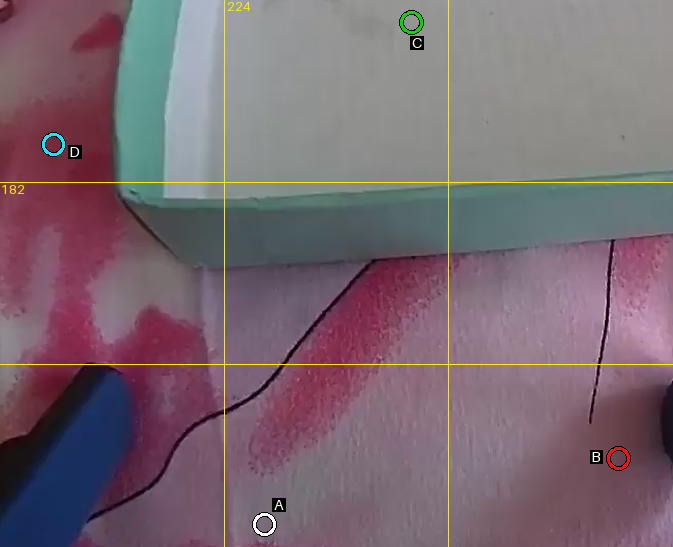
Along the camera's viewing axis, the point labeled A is 0.101 meters out.
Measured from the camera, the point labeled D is 0.134 meters away.
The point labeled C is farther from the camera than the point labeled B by 0.034 meters.
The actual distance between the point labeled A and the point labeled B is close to 0.061 meters.
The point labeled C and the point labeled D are 0.087 meters apart.
